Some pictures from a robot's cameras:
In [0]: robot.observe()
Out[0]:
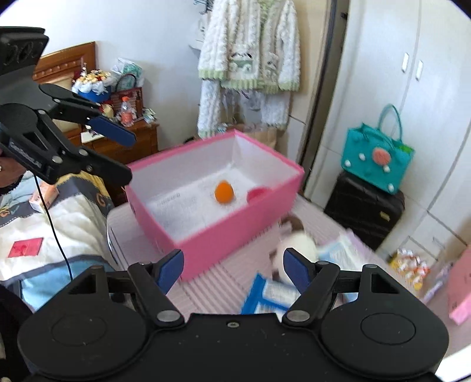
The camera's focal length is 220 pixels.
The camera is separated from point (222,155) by 0.53 meters.
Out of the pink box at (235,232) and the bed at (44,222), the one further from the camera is the bed.
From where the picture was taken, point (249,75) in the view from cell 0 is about 0.96 meters away.
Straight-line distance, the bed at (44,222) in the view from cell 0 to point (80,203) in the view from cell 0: 0.19 meters.
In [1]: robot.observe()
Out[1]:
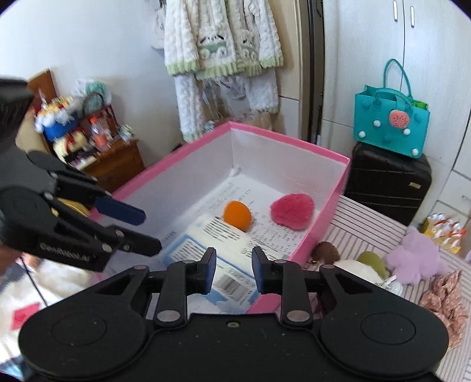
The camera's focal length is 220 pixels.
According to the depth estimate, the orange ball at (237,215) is 0.30 meters from the camera.
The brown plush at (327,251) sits 0.24 meters from the camera.
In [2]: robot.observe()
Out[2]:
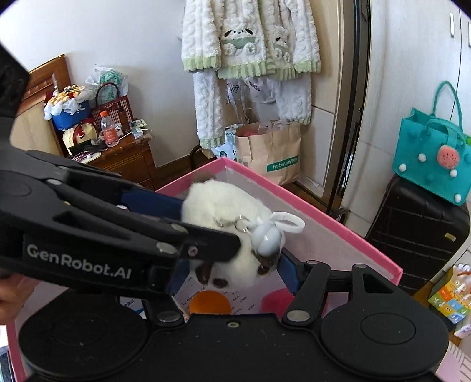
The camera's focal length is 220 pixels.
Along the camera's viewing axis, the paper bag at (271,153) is 0.99 meters out.
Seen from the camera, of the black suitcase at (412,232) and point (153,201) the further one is the black suitcase at (412,232).
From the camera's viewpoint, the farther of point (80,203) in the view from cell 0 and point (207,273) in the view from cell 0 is point (80,203) in the view from cell 0.
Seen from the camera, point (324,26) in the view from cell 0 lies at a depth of 0.84 meters.
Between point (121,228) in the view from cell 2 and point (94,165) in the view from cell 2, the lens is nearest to point (121,228) in the view from cell 2.
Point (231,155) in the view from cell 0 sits 0.56 meters from the camera.
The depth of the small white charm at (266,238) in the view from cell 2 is 0.12 meters.
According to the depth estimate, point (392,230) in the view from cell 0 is 0.98 meters from the camera.
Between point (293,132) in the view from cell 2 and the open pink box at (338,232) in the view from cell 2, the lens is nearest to the open pink box at (338,232) in the view from cell 2.
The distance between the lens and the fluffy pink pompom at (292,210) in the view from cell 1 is 0.30 meters.
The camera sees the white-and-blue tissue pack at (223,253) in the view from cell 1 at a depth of 0.26 meters.
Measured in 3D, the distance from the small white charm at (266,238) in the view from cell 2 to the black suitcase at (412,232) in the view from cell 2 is 0.73 meters.
